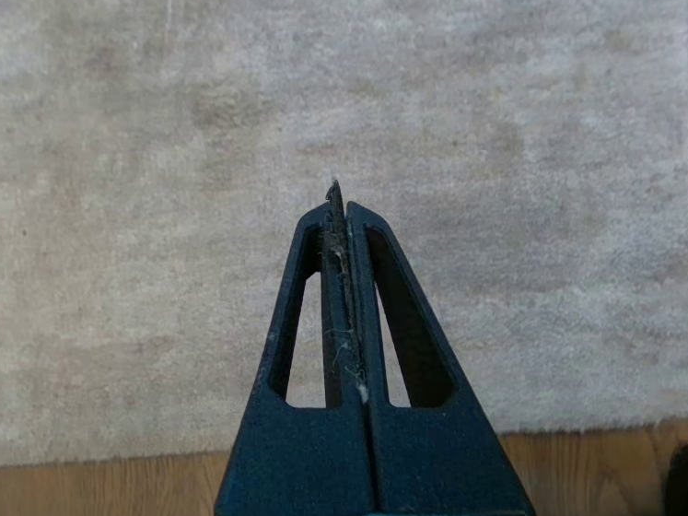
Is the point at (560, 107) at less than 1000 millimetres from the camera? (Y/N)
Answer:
Y
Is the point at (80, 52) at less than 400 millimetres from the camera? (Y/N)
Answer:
N
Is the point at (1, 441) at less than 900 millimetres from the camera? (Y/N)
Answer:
Y
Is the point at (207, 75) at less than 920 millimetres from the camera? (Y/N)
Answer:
Y
